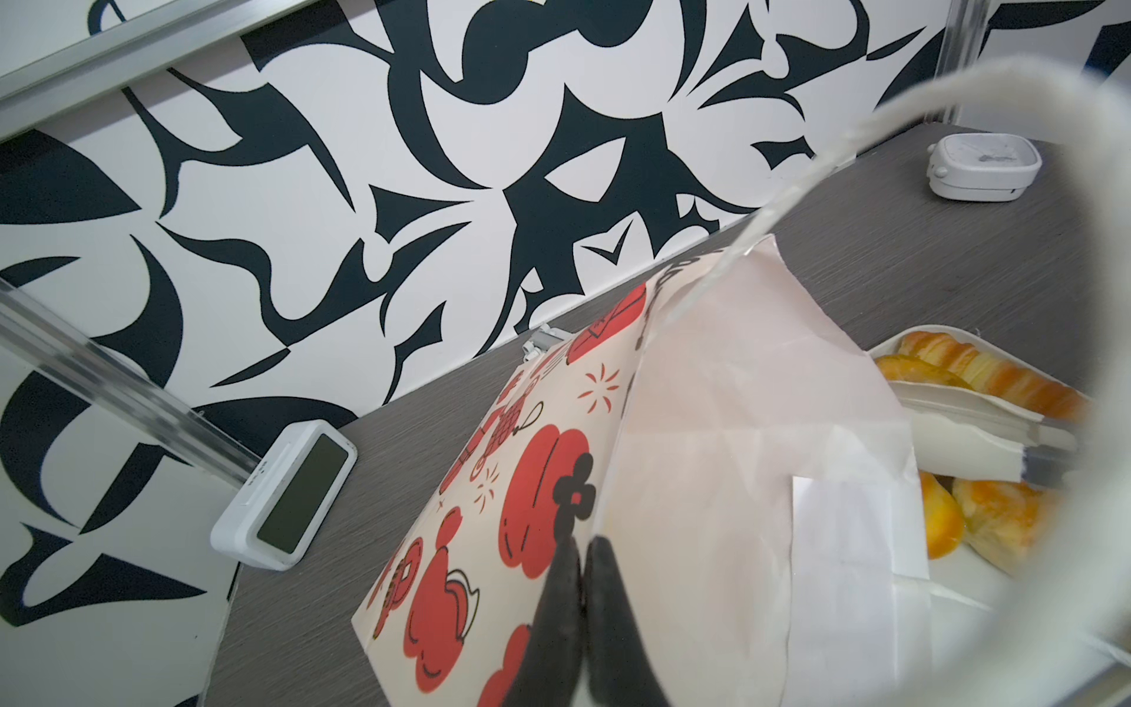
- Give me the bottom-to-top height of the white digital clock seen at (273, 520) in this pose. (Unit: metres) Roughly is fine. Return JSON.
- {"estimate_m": 0.08}
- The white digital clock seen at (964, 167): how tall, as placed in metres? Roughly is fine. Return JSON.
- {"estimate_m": 0.05}
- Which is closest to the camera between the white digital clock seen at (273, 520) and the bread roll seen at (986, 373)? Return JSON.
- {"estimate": "bread roll"}
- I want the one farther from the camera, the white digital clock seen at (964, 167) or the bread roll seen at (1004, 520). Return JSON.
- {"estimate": "white digital clock"}
